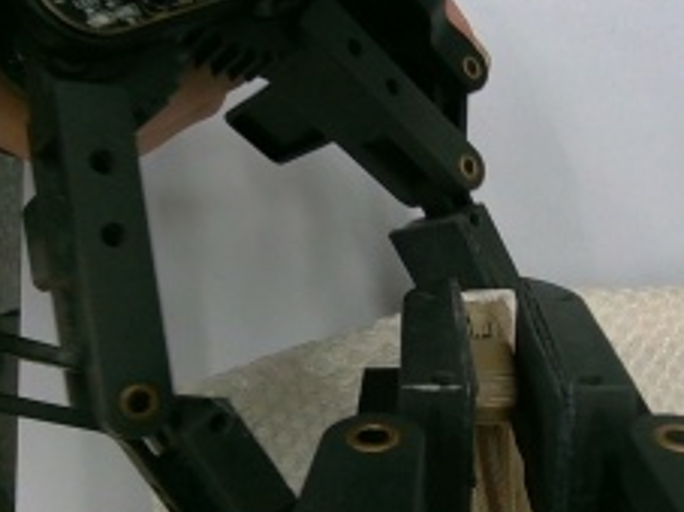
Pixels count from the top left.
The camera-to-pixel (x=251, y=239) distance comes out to 0.206 metres.
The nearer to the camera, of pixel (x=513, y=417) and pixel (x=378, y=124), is pixel (x=513, y=417).
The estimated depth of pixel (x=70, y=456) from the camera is 0.184 metres.
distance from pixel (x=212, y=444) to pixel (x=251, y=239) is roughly 0.128 metres
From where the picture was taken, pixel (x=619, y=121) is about 0.204 metres away.
